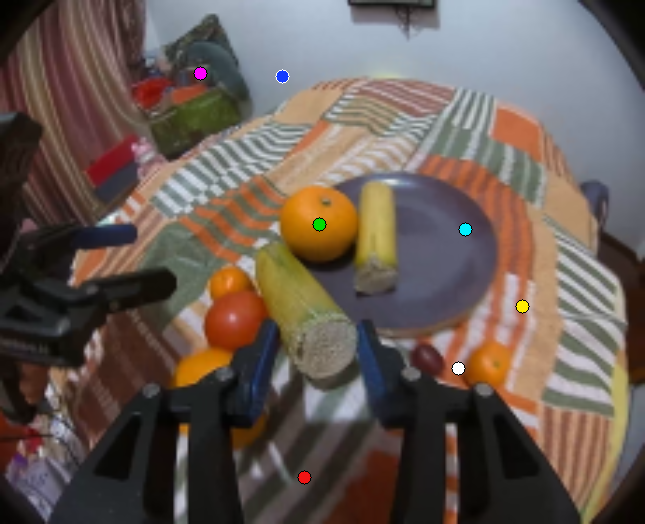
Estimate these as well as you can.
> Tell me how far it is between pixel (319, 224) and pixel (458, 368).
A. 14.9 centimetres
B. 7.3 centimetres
A. 14.9 centimetres
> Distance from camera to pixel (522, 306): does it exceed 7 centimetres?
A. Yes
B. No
A. Yes
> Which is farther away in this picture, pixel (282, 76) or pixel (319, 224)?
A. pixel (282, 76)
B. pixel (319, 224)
A. pixel (282, 76)
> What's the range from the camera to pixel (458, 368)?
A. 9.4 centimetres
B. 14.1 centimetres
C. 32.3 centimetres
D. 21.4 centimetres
B. 14.1 centimetres
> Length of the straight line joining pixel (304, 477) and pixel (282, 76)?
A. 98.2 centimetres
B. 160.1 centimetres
B. 160.1 centimetres
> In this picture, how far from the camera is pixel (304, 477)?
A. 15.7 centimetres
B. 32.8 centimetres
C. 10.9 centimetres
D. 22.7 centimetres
C. 10.9 centimetres
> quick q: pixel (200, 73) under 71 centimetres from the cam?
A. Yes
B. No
B. No
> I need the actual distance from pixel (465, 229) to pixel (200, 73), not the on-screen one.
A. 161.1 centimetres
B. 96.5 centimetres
A. 161.1 centimetres
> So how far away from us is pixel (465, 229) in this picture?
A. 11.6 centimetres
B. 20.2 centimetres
B. 20.2 centimetres
